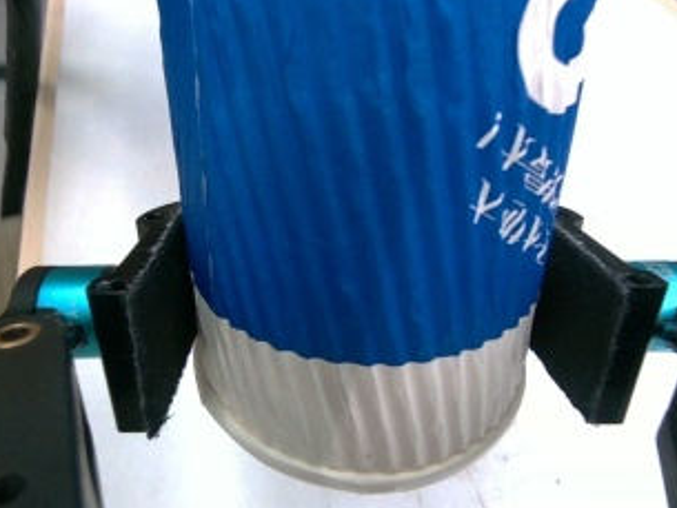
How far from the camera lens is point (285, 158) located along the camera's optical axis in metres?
0.06

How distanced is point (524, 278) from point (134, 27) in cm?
36.0

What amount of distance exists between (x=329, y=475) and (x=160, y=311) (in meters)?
0.04

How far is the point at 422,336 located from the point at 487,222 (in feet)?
0.06

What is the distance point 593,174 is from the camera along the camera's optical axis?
304mm

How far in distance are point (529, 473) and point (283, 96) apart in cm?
18.9

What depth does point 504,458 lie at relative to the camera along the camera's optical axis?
0.638ft

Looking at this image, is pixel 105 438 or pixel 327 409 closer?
pixel 327 409

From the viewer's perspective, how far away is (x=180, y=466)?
7.00 inches

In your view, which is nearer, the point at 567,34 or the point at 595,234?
the point at 567,34

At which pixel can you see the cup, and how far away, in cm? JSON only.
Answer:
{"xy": [367, 180], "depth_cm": 6.4}

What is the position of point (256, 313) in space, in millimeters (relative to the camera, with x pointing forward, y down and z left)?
(77, 10, 13)

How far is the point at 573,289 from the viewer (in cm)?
9.1

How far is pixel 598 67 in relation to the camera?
377 millimetres

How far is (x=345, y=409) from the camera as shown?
0.08 meters

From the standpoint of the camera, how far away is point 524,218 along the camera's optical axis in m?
0.07

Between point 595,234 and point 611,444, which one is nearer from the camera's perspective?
point 611,444

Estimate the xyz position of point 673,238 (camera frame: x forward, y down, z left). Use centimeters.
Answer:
(27.9, -0.9, -18.8)
